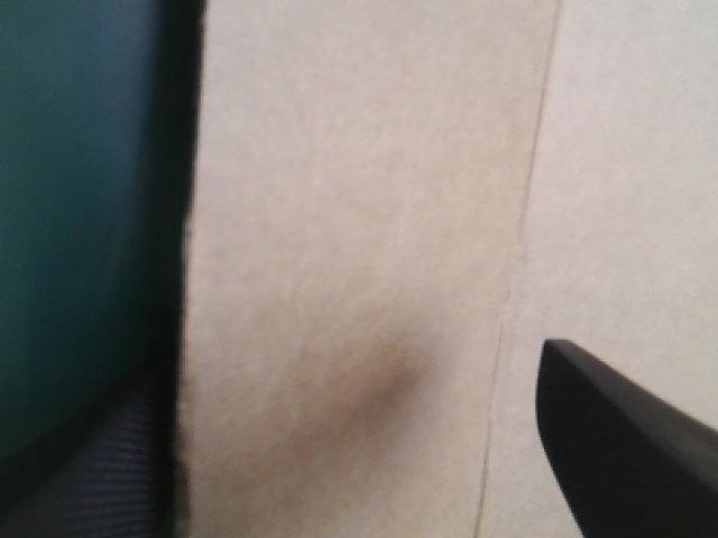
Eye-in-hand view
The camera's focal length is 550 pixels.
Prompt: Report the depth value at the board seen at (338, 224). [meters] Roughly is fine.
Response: 0.12 m

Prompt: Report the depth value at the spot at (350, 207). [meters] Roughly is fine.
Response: 0.12 m

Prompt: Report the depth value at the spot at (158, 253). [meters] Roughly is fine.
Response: 0.11 m

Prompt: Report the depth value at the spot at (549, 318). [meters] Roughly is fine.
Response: 0.17 m

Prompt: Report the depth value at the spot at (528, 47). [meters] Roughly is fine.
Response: 0.14 m

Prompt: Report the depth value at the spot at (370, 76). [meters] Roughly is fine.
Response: 0.12 m

